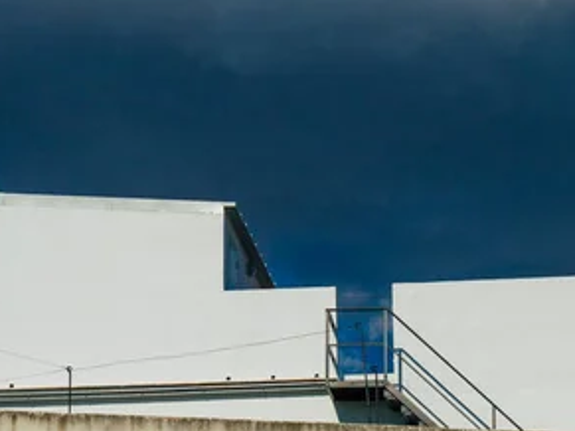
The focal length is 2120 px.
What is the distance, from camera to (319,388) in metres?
37.1

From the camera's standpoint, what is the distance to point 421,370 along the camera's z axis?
121ft

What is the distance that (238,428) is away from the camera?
1199 inches

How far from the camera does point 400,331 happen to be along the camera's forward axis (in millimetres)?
36839

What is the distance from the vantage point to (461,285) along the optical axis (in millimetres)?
36637

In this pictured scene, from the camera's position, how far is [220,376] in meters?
37.7

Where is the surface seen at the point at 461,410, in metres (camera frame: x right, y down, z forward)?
(2.99, 3.35, 36.62)

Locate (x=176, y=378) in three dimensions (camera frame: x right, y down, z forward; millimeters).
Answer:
(-1978, 2916, 37863)

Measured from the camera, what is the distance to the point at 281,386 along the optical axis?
37.3 m

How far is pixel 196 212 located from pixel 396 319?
4.36 meters

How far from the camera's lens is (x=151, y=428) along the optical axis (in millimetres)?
30201

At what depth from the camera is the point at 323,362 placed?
37.3 metres

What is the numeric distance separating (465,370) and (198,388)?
476cm

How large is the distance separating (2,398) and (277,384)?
501 cm

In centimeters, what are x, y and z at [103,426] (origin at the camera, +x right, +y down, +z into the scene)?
(-261, 300, 3010)
